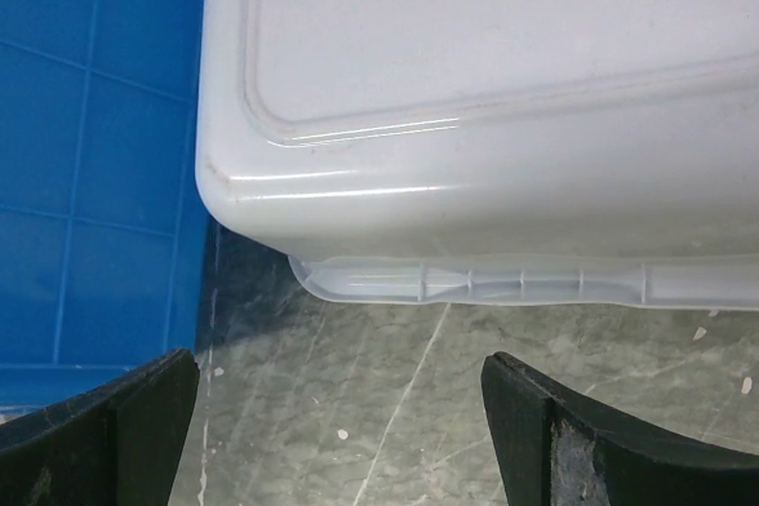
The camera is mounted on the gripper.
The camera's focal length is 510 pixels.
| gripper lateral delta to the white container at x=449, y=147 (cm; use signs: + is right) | +3.3 |
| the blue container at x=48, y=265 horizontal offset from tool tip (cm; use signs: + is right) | -14.3 |
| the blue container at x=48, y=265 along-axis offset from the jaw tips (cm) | 8.0 |
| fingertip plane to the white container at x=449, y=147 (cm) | 6.5 |
